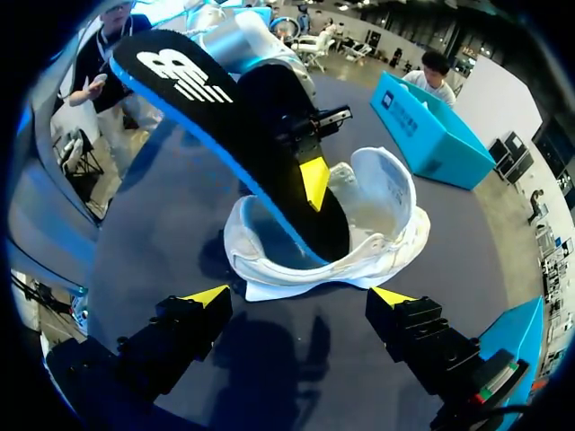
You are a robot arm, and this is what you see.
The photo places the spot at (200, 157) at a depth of 30.5 centimeters.
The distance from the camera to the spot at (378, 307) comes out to 8.4 centimeters.
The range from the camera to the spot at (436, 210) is 33.9 centimeters.
